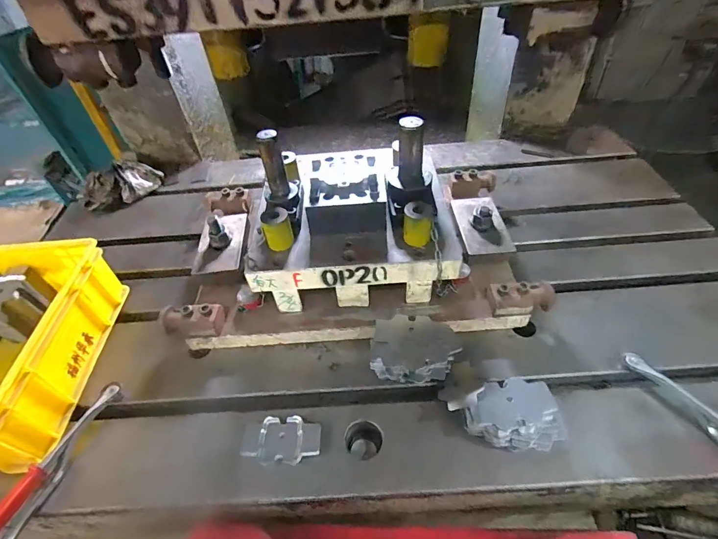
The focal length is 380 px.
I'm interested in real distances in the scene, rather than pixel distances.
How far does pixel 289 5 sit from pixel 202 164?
0.823m

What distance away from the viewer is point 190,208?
904 mm

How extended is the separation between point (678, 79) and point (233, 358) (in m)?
2.691

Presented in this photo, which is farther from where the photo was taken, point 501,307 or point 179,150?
point 179,150

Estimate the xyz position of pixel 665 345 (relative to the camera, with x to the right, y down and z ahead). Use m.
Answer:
(0.475, 0.118, 0.594)

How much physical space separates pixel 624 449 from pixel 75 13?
2.468 feet

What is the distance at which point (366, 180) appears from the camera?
0.606m

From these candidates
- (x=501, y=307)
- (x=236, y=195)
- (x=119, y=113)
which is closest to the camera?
(x=501, y=307)

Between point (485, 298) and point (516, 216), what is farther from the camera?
point (516, 216)

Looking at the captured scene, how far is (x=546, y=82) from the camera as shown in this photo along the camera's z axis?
1.023 m

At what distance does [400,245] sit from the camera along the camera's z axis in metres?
0.600

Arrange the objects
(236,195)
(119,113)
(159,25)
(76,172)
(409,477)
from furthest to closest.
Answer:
(76,172), (119,113), (236,195), (409,477), (159,25)

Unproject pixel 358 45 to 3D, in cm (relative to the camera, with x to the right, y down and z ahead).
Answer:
(-0.4, -115.0, 196.9)

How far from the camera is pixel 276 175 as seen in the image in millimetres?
613

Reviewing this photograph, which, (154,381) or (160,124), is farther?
(160,124)

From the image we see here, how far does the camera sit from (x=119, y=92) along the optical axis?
0.966 meters

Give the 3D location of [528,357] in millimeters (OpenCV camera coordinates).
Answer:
(261, 136, 593)

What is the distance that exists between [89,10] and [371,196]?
376 mm

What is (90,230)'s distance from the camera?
931mm

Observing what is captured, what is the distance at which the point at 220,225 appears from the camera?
68.7 centimetres

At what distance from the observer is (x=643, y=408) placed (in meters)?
0.515

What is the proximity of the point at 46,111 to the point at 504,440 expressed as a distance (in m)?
1.785

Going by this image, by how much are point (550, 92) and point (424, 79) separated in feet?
2.999
